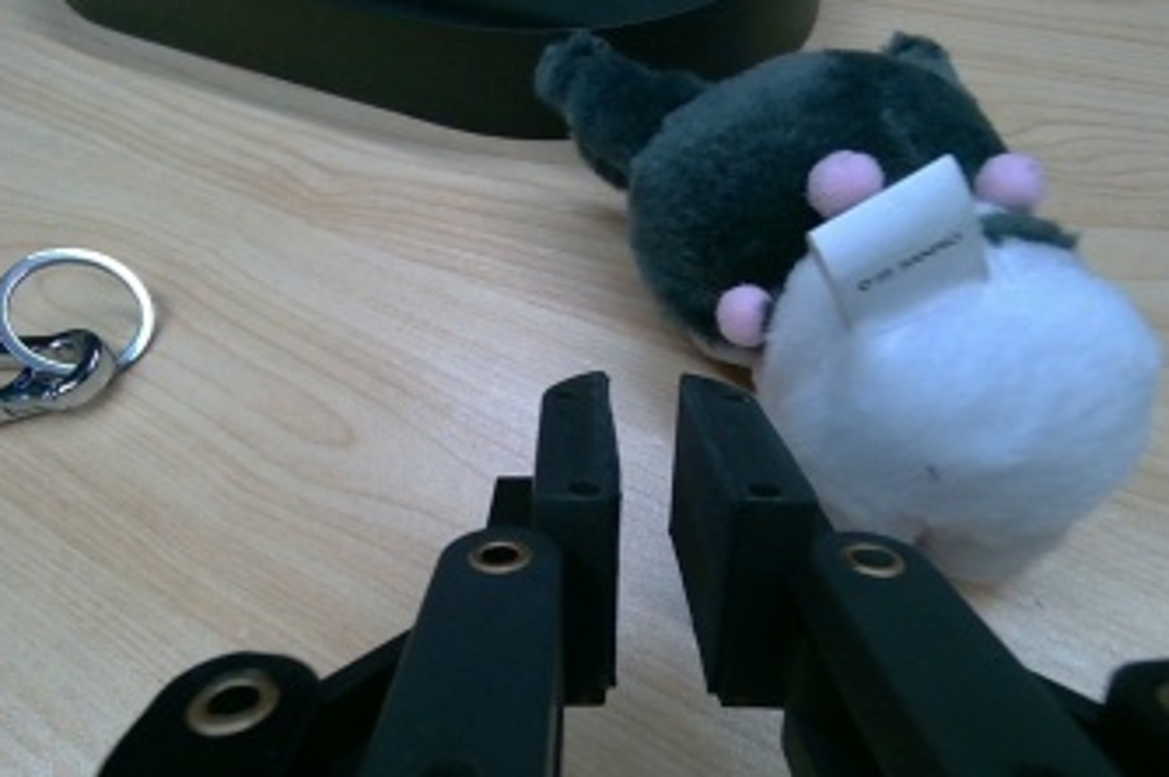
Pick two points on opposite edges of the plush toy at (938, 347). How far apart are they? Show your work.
Real size ≈ 8.8 cm
Edge pixels: (727, 81), (1075, 520)
Size in pixels = √((1075 - 727)² + (520 - 81)²) = 560 px
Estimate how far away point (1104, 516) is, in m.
0.131
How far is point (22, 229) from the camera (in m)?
0.201
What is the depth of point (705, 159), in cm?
12.7
